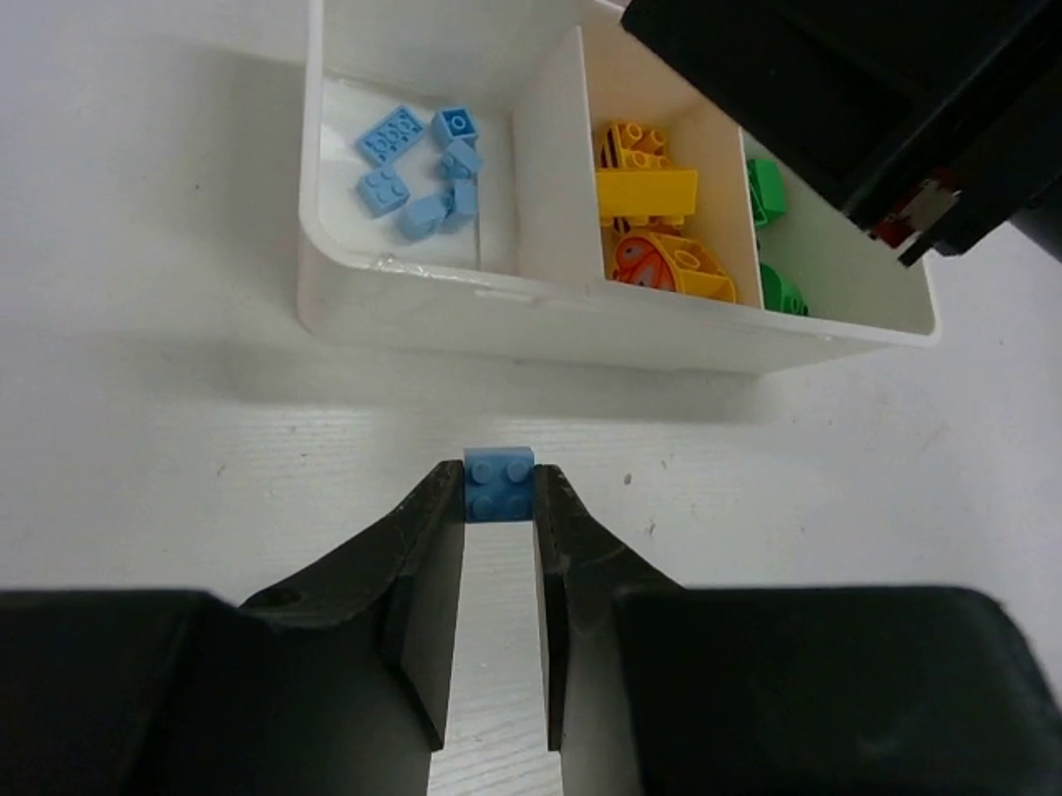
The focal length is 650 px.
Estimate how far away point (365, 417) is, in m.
0.26
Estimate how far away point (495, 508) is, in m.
0.15
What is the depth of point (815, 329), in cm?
25.8
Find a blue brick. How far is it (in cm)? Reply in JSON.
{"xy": [500, 473], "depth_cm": 15.1}
